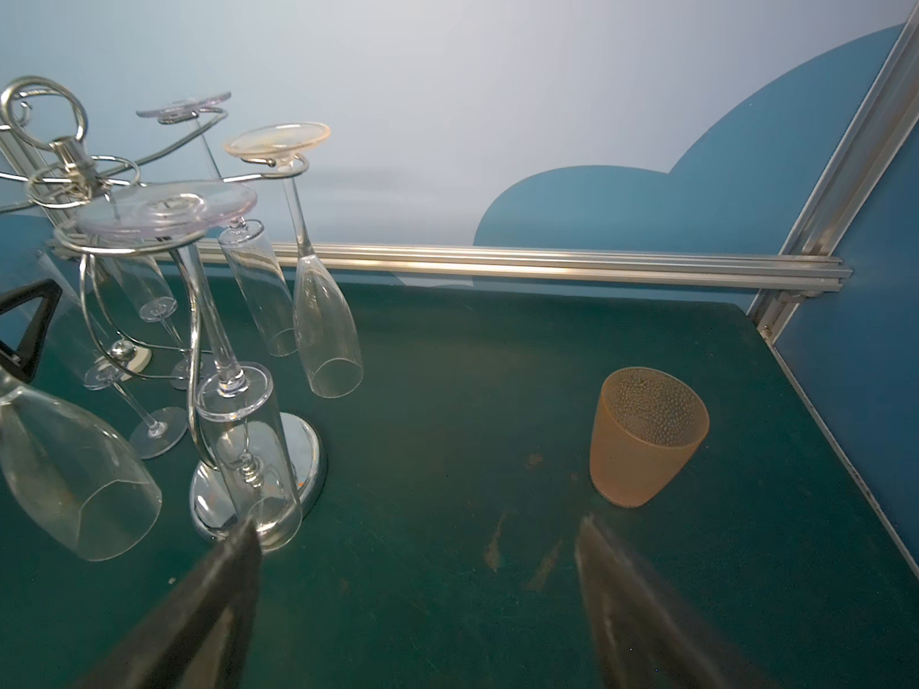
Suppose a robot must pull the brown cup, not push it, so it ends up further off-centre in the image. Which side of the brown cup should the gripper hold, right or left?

Right.

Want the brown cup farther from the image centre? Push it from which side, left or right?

Left.

